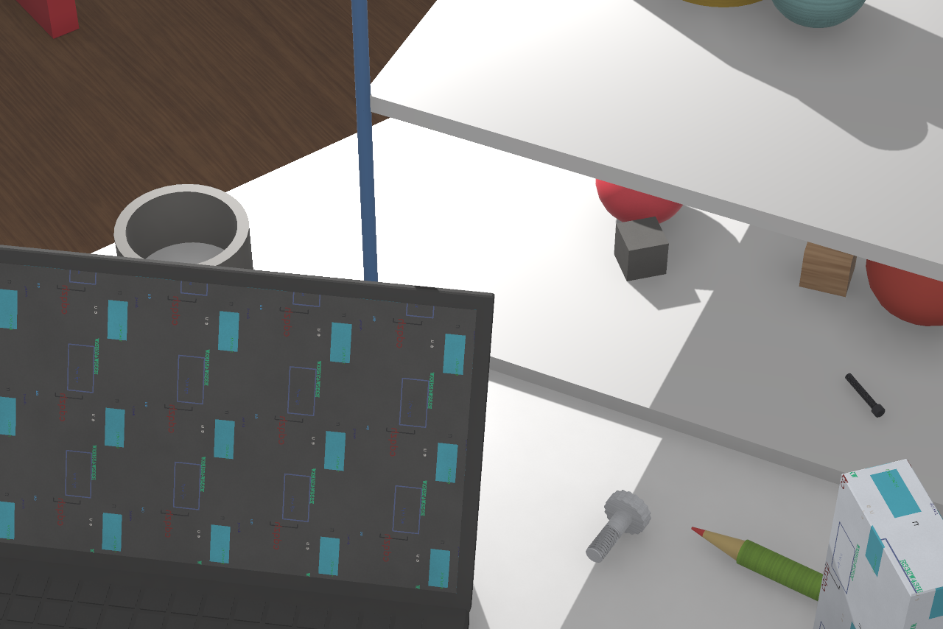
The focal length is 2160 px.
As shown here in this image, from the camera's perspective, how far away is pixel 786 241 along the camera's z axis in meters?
1.517

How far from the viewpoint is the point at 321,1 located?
3.241m

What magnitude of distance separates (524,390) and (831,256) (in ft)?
0.747

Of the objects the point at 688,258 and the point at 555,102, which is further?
the point at 688,258

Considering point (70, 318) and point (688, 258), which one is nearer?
point (70, 318)

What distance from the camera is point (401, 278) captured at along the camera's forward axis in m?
1.489

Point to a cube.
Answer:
(826, 269)

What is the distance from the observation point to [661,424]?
1407 mm

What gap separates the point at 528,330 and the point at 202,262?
0.734 feet

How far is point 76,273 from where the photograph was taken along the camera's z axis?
1.260m

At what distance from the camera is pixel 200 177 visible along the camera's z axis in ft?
9.685

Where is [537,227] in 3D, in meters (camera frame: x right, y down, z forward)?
(0.047, -0.061, 1.526)

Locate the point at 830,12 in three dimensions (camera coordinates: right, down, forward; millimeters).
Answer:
(223, -187, 1339)

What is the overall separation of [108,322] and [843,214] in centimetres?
43.3

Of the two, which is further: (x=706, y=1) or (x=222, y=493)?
(x=706, y=1)

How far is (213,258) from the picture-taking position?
145.1 cm

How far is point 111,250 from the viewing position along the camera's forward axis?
1528 millimetres

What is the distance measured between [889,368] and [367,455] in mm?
376
